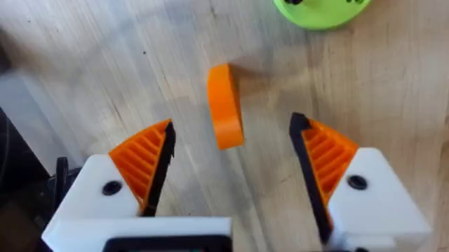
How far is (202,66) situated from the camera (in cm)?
25.2

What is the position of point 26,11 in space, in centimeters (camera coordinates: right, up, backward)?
(-17.8, 9.8, -22.7)

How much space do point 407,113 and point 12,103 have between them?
1.368 feet

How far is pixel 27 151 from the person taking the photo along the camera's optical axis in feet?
0.952

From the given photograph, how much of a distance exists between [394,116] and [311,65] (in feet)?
0.375

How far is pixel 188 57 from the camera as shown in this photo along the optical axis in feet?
0.813

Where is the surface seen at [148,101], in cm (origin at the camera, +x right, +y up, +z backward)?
(-8.2, 2.1, -26.6)

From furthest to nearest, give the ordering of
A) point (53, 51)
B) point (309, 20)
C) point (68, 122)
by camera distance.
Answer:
1. point (68, 122)
2. point (53, 51)
3. point (309, 20)

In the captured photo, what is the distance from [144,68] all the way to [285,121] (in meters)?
0.157

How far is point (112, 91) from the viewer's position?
26.1cm

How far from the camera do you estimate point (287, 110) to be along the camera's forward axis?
0.903 feet

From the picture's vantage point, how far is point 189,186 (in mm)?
314

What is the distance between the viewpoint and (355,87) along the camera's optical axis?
0.266 m

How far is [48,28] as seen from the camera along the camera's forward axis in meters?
0.233

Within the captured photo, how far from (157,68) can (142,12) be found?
0.168ft

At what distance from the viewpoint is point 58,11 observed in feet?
0.746

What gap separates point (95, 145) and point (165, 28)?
0.153m

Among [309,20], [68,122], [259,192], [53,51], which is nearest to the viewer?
[309,20]

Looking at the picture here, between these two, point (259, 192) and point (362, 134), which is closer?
point (362, 134)

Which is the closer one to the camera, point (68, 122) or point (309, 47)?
point (309, 47)

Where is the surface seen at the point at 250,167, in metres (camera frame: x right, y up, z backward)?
(0.027, -0.054, -0.304)

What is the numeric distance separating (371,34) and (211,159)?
20.8cm

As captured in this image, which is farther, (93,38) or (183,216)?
(183,216)
